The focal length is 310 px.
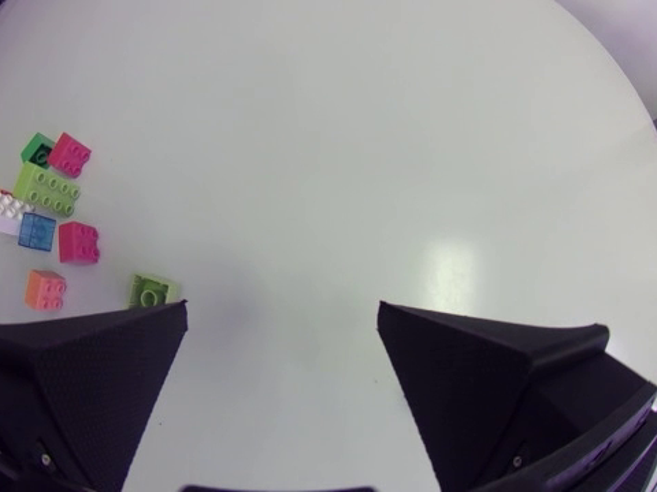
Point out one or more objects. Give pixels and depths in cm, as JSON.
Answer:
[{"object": "orange brick", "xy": [45, 289], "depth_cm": 17.4}, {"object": "olive brick", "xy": [152, 290], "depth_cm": 19.0}]

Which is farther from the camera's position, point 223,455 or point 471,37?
point 471,37

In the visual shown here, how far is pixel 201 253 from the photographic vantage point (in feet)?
0.71

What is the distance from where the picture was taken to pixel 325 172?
0.756 ft

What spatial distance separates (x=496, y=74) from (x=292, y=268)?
0.29 m

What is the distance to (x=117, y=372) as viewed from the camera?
6.1 centimetres

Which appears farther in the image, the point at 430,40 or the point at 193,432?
the point at 430,40

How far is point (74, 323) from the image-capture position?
5.6cm

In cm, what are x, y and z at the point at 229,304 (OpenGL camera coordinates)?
(-7.0, -4.2, -21.4)

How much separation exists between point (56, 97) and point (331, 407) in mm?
421

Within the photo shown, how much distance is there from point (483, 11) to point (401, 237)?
0.33 m

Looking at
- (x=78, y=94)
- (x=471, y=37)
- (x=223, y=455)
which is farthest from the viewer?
(x=471, y=37)

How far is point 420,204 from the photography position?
233 millimetres

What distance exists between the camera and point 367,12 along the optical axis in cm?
25.6

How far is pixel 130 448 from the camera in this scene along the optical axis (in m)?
0.06

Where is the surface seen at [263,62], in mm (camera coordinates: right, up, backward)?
(-54, 164, -239)

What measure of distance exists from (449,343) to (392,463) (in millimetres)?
204

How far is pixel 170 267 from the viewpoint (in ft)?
0.70
